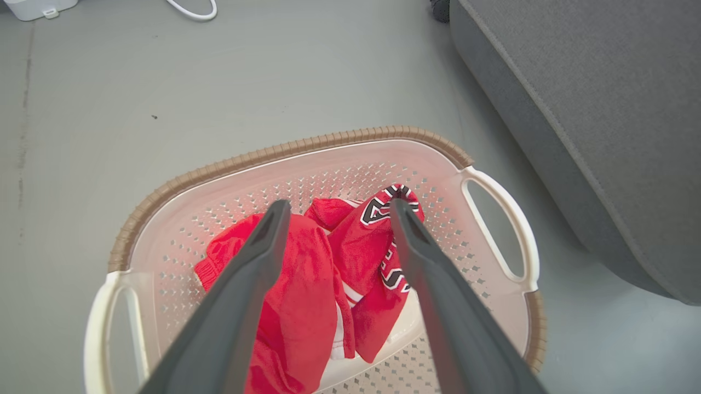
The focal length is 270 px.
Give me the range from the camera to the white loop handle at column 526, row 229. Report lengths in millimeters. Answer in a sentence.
The camera is separated from the white loop handle at column 526, row 229 by 206 mm.

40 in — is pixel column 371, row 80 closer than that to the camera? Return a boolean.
true

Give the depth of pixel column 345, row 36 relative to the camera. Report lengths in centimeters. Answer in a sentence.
Pixel column 345, row 36 lies at roughly 49.7 cm from the camera.

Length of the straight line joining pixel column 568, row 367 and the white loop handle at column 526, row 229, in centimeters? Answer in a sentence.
The distance from pixel column 568, row 367 to the white loop handle at column 526, row 229 is 30.3 cm.

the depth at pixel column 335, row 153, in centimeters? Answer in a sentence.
Along the camera's viewing axis, pixel column 335, row 153 is 24.5 cm out.

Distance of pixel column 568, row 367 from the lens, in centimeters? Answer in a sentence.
From where the picture was taken, pixel column 568, row 367 is about 34.9 cm away.

